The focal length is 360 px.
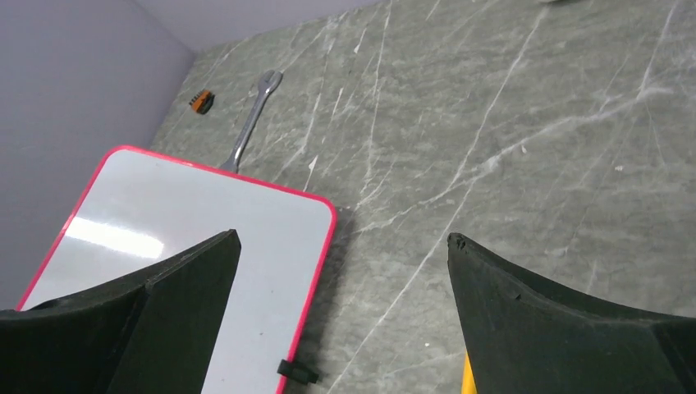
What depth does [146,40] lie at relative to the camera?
79.4 cm

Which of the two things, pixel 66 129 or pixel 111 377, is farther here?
pixel 66 129

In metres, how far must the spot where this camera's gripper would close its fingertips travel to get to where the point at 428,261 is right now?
0.21

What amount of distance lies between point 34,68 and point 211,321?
0.80 metres

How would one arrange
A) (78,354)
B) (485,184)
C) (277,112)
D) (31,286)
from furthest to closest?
(277,112) → (31,286) → (485,184) → (78,354)

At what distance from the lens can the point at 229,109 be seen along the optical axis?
663 mm

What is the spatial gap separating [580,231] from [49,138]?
0.87m

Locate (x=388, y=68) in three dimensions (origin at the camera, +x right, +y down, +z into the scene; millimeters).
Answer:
(46, -172, 482)

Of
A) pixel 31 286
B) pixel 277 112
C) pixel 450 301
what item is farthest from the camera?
pixel 277 112

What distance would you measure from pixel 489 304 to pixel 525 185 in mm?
256

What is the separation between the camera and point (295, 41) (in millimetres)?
636

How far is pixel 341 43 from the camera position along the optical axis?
22.04 inches

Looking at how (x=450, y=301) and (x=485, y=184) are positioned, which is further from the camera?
(x=485, y=184)

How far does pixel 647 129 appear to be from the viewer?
0.955 ft

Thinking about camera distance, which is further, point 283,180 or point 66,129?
point 66,129

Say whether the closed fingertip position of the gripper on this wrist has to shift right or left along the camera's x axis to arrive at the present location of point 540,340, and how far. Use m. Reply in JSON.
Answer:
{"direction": "right", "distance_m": 0.045}

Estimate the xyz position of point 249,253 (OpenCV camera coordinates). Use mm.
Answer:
(-112, 62, 382)

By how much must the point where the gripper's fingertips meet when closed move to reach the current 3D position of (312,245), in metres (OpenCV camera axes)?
(-0.039, 0.035, 0.233)

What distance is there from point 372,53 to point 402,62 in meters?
0.06

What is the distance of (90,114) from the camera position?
0.72 metres

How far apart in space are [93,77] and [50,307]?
842 millimetres

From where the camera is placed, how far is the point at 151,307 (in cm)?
8.7

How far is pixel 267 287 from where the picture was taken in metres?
0.37

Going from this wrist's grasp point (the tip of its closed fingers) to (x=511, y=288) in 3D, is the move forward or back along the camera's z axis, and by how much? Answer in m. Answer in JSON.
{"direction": "back", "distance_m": 0.061}

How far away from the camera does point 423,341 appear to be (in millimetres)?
316

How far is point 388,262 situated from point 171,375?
283mm

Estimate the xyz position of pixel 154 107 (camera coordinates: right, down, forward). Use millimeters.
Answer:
(-463, -205, 820)
